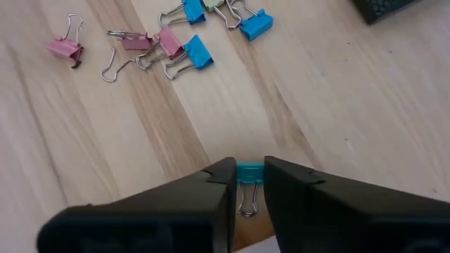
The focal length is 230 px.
* **the small blue clip near <255, 25> camera distance:** 11cm
* **the teal binder clip near <250, 169> camera depth:** 10cm
